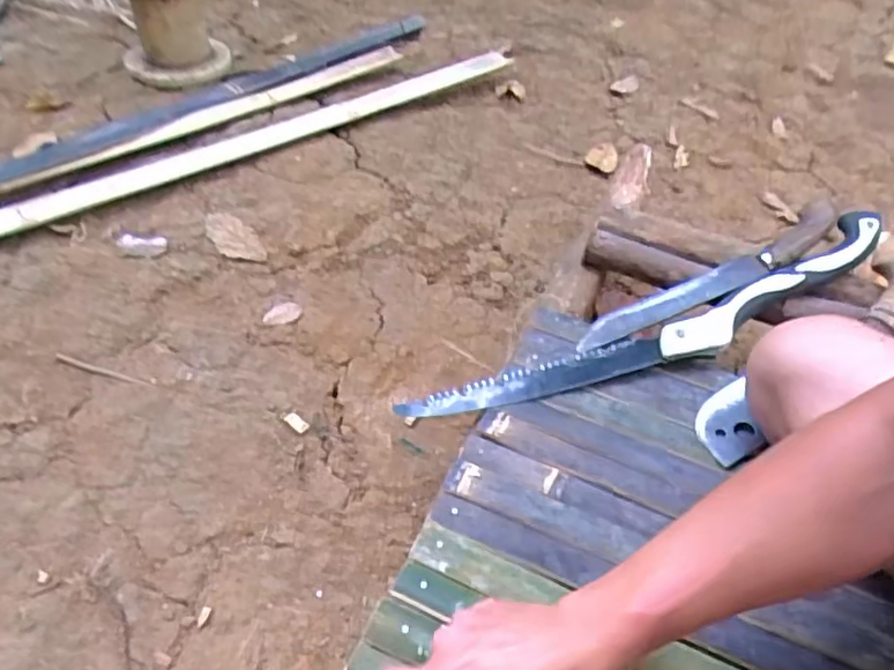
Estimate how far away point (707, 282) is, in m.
0.744
